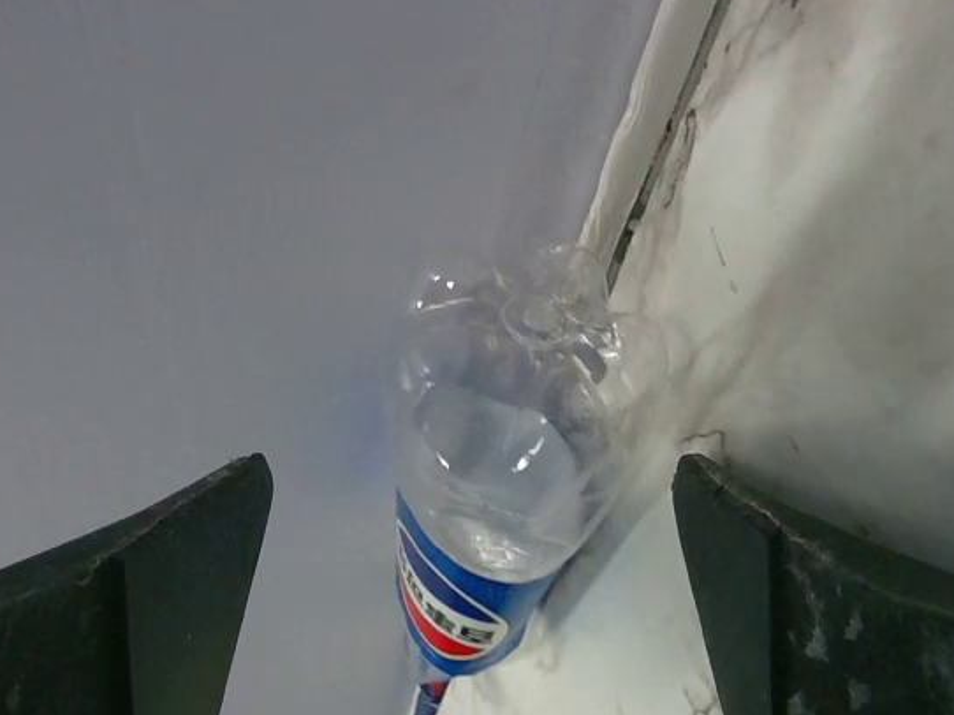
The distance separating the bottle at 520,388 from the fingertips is 3.7 centimeters.
